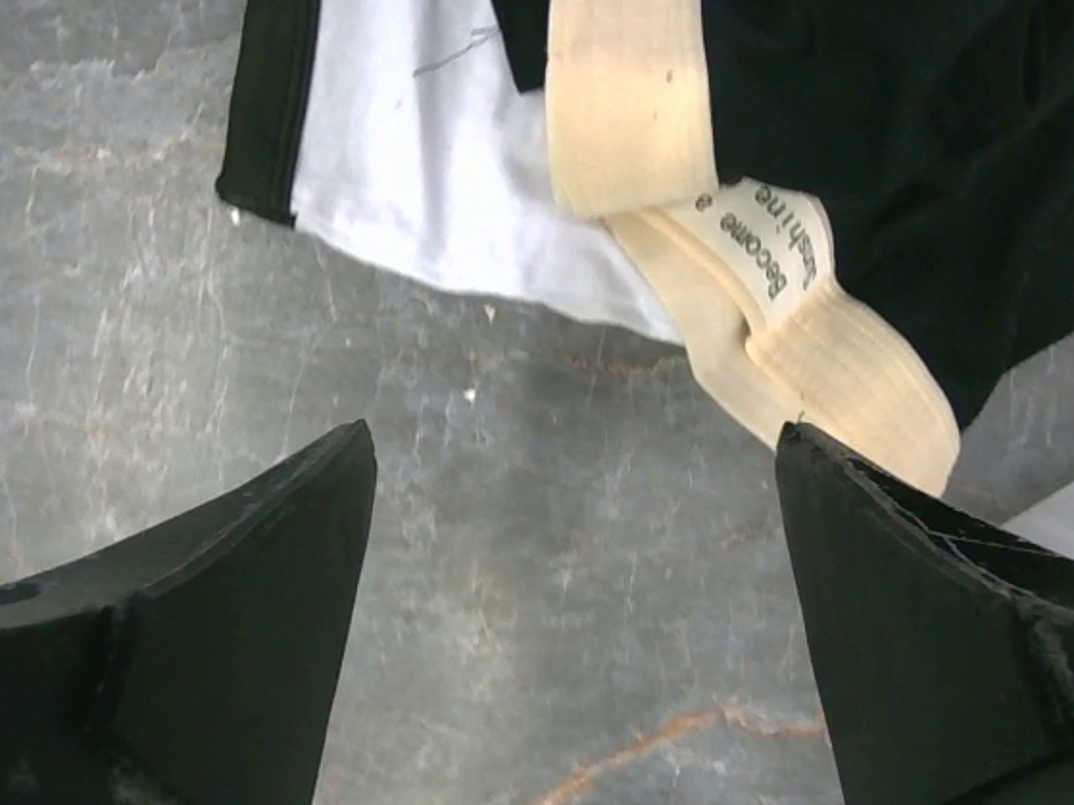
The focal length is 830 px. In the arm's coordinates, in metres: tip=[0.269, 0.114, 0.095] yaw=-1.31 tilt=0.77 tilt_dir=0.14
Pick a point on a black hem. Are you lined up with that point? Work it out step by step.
Black hem: at (256, 102)
Where the gripper would land, going straight down: (543, 366)
Error right in the picture ≈ -0.072 m
Error up in the picture ≈ 0.070 m
Picture right, in the arm's axes = (cos(yaw), sin(yaw)) = (cos(-1.31), sin(-1.31)) = (0.258, -0.966)
Picture up, in the arm's axes = (-sin(yaw), cos(yaw)) = (0.966, 0.258)
Move = error right × picture right + error up × picture up = -0.072 × (0.258, -0.966) + 0.070 × (0.966, 0.258) = (0.049, 0.088) m
New position = tip + move = (0.269, 0.114) + (0.049, 0.088) = (0.318, 0.202) m
Distance to move = √(0.049² + 0.088²) = 0.101 m
Lined up (within 0.02 m)? 0.101 ≥ 0.02, so no
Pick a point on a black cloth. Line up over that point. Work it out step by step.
Black cloth: at (946, 18)
Where the gripper would land, going straight down: (543, 366)
Error right in the picture ≈ 0.080 m
Error up in the picture ≈ 0.081 m
Picture right, in the arm's axes = (cos(yaw), sin(yaw)) = (cos(-1.31), sin(-1.31)) = (0.258, -0.966)
Picture up, in the arm's axes = (-sin(yaw), cos(yaw)) = (0.966, 0.258)
Move = error right × picture right + error up × picture up = 0.080 × (0.258, -0.966) + 0.081 × (0.966, 0.258) = (0.099, -0.056) m
New position = tip + move = (0.269, 0.114) + (0.099, -0.056) = (0.368, 0.058) m
Distance to move = √(0.099² + (-0.056)²) = 0.114 m
Lined up already (within 0.02 m)? 0.114 ≥ 0.02, so no
